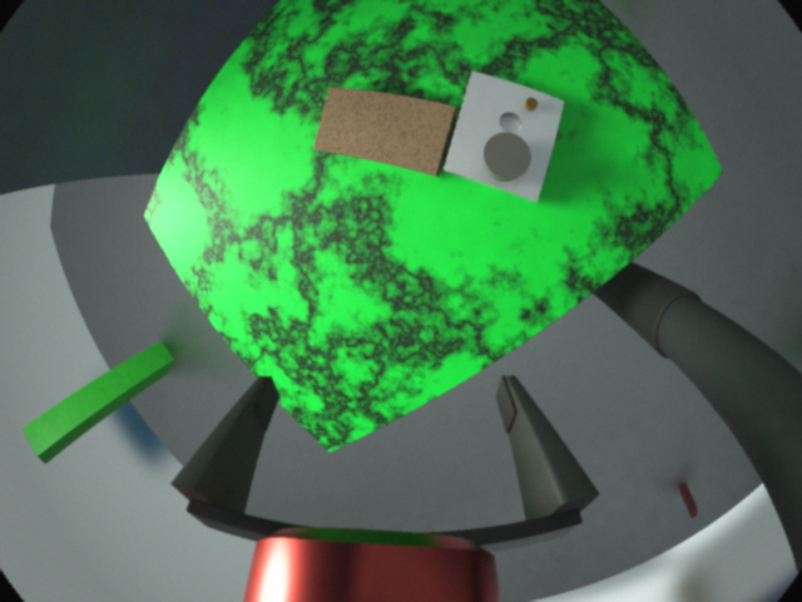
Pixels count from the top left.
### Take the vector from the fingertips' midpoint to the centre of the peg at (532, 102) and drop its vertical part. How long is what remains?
about 21 cm

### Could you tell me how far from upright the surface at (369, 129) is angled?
about 90 degrees

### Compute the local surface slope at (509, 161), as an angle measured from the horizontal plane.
about 0 degrees

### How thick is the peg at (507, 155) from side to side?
about 4 cm

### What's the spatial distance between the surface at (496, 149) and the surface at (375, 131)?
about 12 cm

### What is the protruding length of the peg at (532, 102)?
about 1 cm

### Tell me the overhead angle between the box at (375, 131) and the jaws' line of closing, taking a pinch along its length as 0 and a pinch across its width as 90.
about 16 degrees

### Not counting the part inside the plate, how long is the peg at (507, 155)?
about 3 cm

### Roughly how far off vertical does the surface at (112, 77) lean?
about 0 degrees

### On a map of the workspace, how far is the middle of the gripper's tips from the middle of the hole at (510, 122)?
about 18 cm

